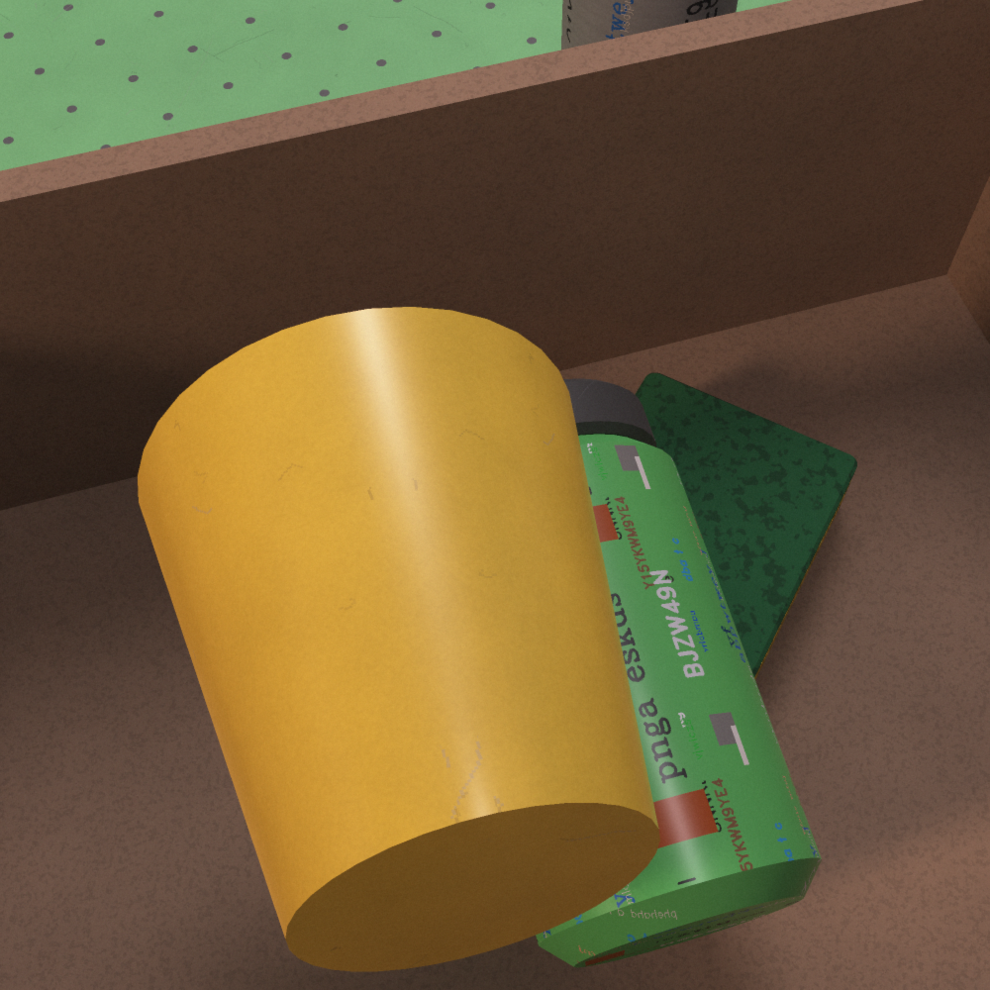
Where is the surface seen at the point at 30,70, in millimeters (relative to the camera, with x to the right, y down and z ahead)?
(-176, -161, 480)

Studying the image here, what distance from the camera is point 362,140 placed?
298 millimetres

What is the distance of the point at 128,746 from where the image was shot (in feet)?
1.114

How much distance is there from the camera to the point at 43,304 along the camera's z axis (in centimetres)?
31.3

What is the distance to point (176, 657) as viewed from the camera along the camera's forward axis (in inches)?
13.88

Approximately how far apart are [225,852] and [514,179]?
0.614 feet

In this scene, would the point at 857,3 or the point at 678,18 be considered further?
the point at 678,18

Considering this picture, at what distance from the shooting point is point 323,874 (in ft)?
0.588

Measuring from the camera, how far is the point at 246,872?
1.056ft

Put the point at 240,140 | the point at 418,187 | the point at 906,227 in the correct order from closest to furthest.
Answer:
the point at 240,140, the point at 418,187, the point at 906,227

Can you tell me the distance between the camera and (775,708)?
34.2cm

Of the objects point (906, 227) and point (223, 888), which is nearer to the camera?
point (223, 888)

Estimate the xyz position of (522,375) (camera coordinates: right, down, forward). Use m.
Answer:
(0.005, -0.021, 0.224)

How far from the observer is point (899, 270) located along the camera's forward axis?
40.7 cm

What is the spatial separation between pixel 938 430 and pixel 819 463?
0.057 metres

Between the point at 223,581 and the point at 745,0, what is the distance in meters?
0.382

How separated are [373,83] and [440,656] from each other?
0.340 meters
